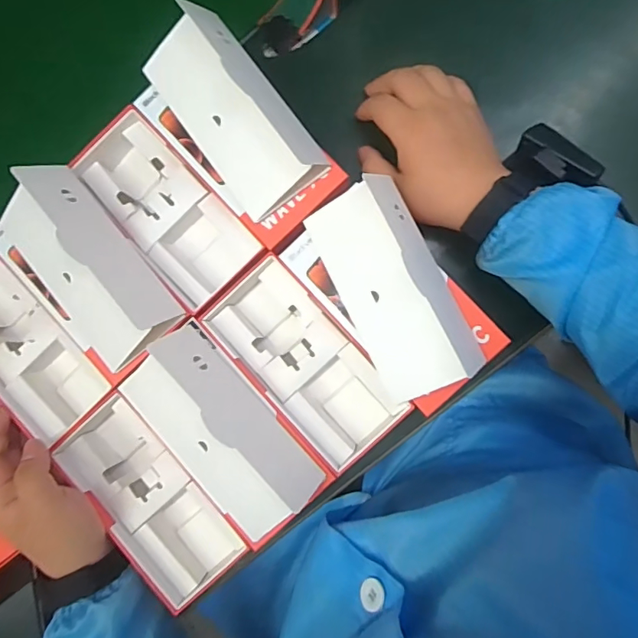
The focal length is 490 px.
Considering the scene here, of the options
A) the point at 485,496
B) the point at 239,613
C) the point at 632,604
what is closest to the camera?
the point at 632,604

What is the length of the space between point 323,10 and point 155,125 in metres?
0.197

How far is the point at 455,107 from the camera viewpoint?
405 millimetres

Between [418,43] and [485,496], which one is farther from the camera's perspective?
[418,43]

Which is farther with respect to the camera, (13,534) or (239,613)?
(239,613)

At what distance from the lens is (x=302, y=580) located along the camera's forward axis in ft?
1.254

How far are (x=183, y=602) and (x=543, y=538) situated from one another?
12.08 inches

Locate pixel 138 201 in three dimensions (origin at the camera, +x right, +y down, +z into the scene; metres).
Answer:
(-0.172, -0.111, 0.468)

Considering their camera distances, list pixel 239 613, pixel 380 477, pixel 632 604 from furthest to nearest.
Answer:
pixel 239 613 → pixel 380 477 → pixel 632 604

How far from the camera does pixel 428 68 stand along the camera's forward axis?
1.397ft

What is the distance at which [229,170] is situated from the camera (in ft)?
1.347

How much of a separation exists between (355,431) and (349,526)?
0.096 metres

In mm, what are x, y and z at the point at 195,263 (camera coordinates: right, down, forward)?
(-118, -53, 472)

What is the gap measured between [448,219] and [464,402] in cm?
22.0

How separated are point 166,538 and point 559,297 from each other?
0.394m

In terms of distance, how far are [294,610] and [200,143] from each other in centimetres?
38.3

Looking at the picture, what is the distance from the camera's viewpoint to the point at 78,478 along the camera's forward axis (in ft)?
1.419

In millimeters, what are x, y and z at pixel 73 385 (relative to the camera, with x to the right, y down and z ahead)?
(-236, 64, 473)

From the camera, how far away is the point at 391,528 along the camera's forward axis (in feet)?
1.141

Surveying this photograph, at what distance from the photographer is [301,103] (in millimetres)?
489

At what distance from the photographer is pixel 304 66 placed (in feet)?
1.589

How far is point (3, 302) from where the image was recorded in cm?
49.7
